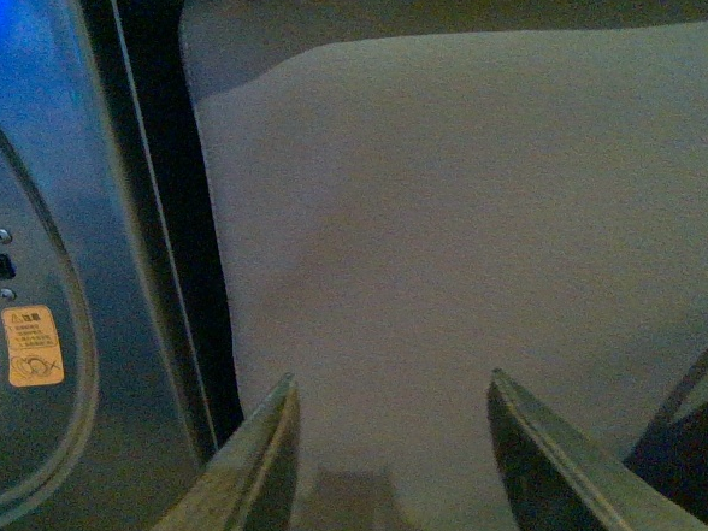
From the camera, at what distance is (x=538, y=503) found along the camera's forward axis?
77mm

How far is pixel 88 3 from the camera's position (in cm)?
20.0

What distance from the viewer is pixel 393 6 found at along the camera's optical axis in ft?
0.697

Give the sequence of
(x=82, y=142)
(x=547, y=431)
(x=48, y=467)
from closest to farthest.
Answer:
(x=547, y=431) < (x=82, y=142) < (x=48, y=467)

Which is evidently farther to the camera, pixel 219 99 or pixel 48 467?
pixel 48 467

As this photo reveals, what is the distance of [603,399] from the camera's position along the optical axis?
0.333m

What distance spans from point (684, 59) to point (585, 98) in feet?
0.148

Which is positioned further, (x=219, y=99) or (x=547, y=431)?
(x=219, y=99)

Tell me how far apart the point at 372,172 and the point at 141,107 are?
4.71 inches

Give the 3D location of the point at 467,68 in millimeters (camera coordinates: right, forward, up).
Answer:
(53, 224, 91)

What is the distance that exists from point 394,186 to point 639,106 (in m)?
0.124

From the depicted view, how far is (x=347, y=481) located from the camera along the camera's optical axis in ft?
1.251

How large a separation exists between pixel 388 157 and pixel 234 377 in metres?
0.212

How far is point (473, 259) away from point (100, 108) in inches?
8.08

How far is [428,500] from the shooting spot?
0.393 meters

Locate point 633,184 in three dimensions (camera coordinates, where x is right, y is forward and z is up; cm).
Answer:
(14.7, 25.4, 4.2)

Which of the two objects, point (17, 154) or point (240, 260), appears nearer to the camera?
point (17, 154)

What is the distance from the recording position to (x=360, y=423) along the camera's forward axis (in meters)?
0.346

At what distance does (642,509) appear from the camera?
64mm

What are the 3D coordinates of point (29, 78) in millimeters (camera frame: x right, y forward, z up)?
(-143, 208, 82)

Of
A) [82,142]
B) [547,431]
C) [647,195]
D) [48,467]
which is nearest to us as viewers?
[547,431]

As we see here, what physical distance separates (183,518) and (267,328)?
0.246m

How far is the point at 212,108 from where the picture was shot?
23.6cm
